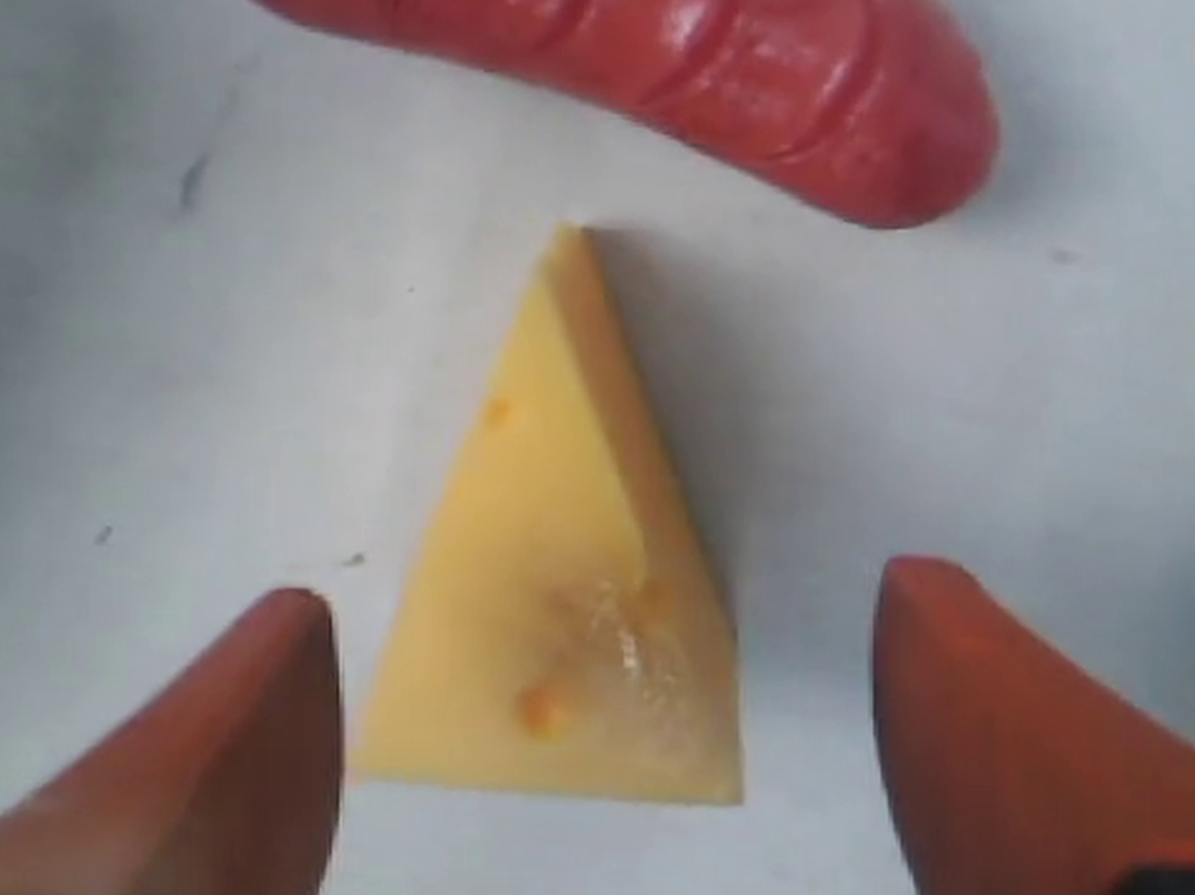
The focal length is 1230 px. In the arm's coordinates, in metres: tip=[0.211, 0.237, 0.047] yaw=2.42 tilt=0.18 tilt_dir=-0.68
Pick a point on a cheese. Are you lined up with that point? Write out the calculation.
Cheese: pixel (562, 649)
Spot straight below the gripper: (661, 504)
Error right in the picture ≈ -0.011 m
Error up in the picture ≈ -0.018 m
Picture right, in the arm's axes = (cos(yaw), sin(yaw)) = (cos(2.42), sin(2.42)) = (-0.751, 0.661)
Picture up, in the arm's axes = (-sin(yaw), cos(yaw)) = (-0.661, -0.751)
Move = error right × picture right + error up × picture up = -0.011 × (-0.751, 0.661) + (-0.018) × (-0.661, -0.751) = (0.020, 0.006) m
Goal = tip + move = (0.211, 0.237) + (0.020, 0.006) = (0.231, 0.243) m
Distance to move = √(0.020² + 0.006²) = 0.021 m
Lined up (within 0.02 m)? 0.021 ≥ 0.02, so no
